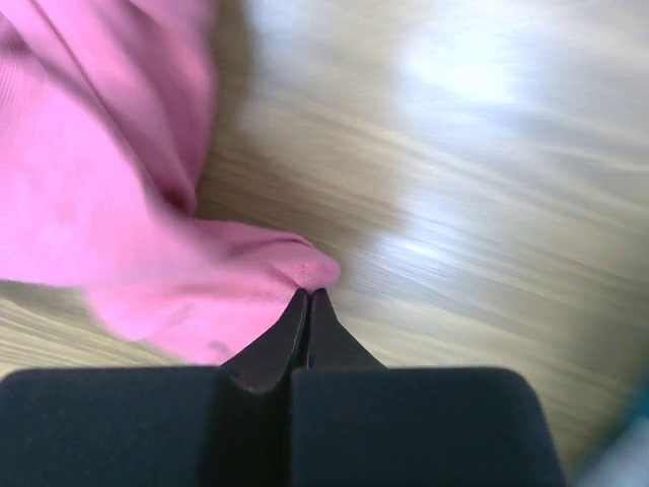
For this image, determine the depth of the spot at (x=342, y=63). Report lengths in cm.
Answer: 14.2 cm
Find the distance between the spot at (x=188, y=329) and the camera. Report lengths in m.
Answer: 0.186 m
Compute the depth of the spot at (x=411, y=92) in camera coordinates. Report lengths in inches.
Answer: 5.7 in
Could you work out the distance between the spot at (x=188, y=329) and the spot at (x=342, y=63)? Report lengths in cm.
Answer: 13.3 cm
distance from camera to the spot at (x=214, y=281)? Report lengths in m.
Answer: 0.165 m
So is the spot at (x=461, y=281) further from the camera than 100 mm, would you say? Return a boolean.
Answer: True
